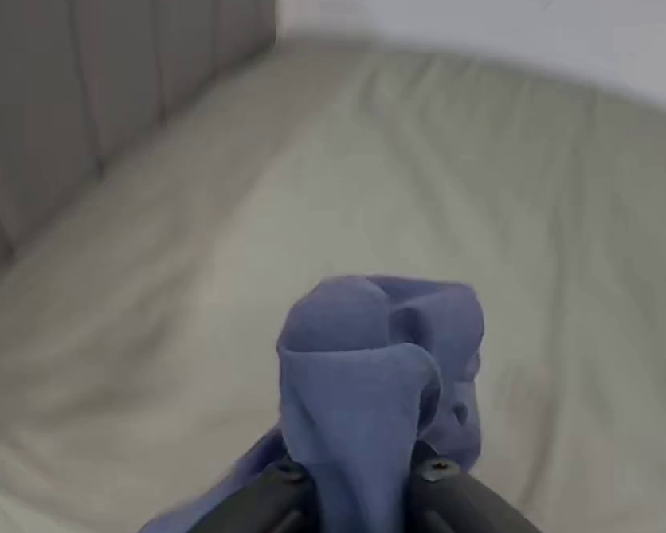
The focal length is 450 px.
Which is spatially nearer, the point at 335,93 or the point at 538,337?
the point at 538,337

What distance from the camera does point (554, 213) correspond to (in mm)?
498

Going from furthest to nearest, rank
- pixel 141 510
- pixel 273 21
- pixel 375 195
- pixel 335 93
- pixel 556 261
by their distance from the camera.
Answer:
pixel 273 21
pixel 335 93
pixel 375 195
pixel 556 261
pixel 141 510

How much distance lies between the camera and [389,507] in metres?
0.09

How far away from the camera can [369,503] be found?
0.284 ft

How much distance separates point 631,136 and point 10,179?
937 mm

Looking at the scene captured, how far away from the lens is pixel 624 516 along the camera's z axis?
0.802 feet

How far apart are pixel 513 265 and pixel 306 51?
2.374 feet

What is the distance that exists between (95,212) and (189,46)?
28.4cm

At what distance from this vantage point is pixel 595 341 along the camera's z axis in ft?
1.18

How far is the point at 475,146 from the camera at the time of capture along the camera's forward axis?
0.61 meters

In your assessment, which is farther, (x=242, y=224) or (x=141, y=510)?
(x=242, y=224)

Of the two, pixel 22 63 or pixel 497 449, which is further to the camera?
pixel 22 63

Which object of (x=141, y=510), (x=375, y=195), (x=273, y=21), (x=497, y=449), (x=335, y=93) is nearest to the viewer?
(x=141, y=510)

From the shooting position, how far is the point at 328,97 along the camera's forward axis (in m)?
0.73

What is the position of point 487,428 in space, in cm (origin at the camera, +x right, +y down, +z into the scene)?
(11.1, 11.9, 30.5)

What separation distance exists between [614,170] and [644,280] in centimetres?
25.1

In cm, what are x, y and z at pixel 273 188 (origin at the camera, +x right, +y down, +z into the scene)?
(-7.0, -9.1, 52.1)

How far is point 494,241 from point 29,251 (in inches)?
19.49

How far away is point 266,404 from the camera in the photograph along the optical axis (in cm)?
32.1

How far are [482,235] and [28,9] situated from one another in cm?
51.6

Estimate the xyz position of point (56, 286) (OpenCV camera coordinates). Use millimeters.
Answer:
(-279, 21, 404)

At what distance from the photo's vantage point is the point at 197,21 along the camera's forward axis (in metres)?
0.59
